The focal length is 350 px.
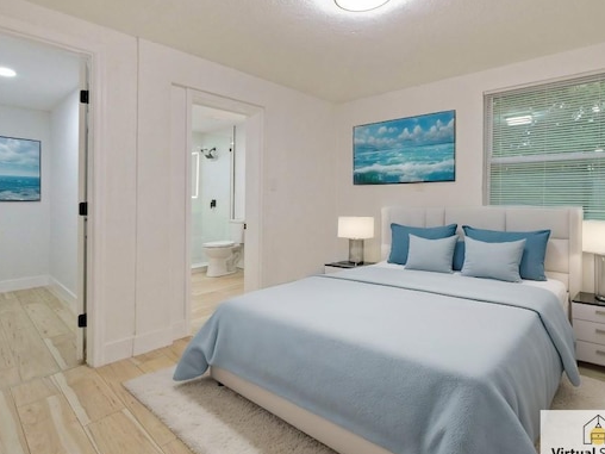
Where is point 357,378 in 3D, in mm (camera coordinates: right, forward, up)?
(230, 1533, -629)

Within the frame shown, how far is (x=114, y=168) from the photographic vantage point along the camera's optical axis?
2.60 metres

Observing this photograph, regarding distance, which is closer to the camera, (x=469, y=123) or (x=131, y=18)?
(x=131, y=18)

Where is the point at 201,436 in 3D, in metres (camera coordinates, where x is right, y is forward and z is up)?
(-0.50, 1.83, -1.04)

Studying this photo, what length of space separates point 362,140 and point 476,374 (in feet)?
10.9

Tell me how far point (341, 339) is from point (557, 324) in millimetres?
1436

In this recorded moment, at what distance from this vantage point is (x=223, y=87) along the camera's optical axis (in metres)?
3.22

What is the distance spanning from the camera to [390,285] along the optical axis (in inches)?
99.9

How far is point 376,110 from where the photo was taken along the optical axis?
410 centimetres

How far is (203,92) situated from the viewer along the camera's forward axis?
122 inches

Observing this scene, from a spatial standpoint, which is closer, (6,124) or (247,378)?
(247,378)

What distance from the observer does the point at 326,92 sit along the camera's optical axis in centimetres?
404

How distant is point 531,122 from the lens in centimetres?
320

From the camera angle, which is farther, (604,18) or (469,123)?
(469,123)

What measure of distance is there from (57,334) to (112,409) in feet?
5.13

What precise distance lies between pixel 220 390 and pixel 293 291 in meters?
0.75

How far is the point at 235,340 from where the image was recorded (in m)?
2.07

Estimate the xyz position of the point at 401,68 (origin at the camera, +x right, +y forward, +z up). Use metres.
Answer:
(0.93, 3.25, 1.49)

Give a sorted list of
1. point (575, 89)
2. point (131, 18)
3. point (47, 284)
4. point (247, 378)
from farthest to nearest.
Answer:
1. point (47, 284)
2. point (575, 89)
3. point (131, 18)
4. point (247, 378)

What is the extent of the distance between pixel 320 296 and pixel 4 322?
3.26 m

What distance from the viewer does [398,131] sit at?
3920 millimetres

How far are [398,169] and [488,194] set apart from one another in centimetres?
95

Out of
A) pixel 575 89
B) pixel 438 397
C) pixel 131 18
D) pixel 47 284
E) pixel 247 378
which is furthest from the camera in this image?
pixel 47 284
